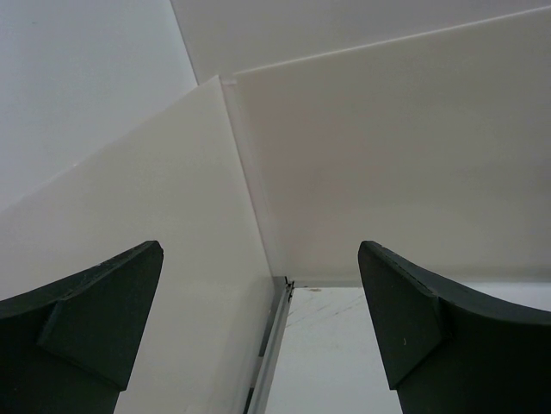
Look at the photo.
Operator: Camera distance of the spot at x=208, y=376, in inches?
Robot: 22
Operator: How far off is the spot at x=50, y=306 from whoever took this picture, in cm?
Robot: 8
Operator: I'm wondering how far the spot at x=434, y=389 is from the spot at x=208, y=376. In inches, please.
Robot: 22
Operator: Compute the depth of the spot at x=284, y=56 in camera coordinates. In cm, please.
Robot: 64
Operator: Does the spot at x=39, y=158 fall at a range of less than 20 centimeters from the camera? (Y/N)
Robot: N
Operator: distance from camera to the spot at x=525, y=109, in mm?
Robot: 581
